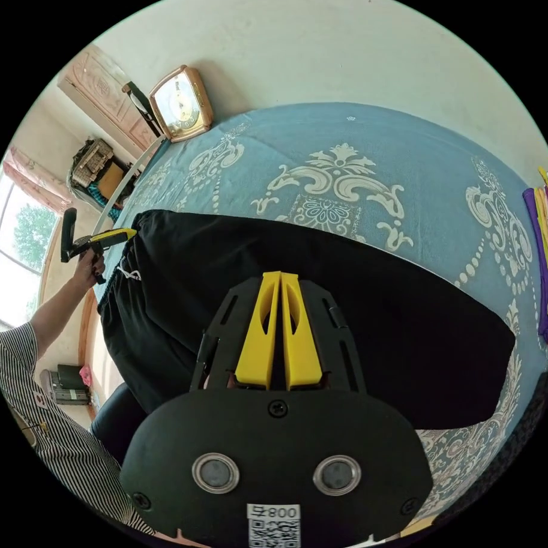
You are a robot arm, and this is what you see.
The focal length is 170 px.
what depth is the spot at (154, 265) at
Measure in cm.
33.0

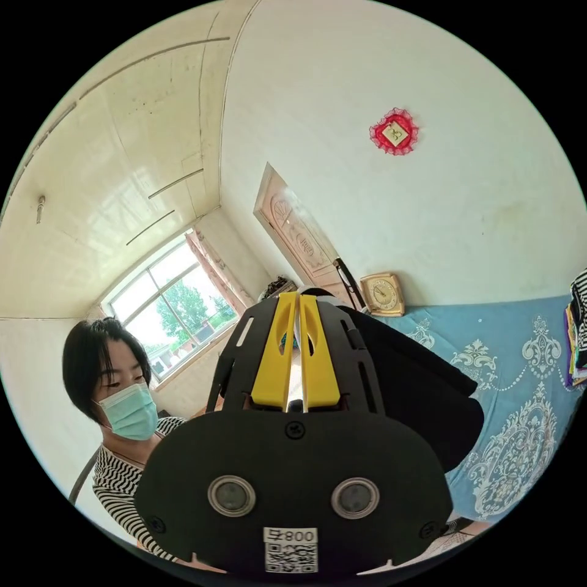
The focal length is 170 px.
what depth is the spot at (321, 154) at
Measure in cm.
94.6

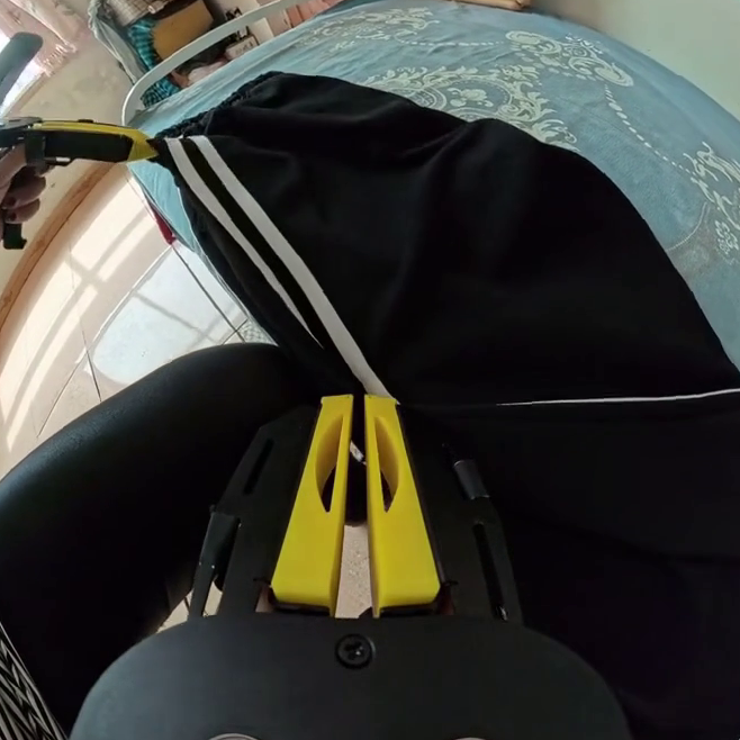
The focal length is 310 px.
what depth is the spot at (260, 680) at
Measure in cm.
3.2

